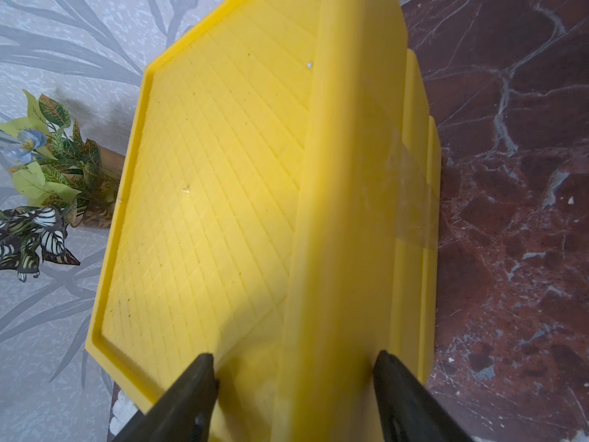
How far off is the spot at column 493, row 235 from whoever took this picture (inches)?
Approximately 9.0 in.
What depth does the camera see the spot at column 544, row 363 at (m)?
Approximately 0.195 m.
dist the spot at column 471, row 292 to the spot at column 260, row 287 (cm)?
Approximately 22.9 cm.
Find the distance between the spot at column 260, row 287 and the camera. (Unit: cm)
Approximately 9.1 cm.
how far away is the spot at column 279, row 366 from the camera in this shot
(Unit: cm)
Approximately 7.3 cm.
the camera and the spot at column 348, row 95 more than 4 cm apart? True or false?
True.
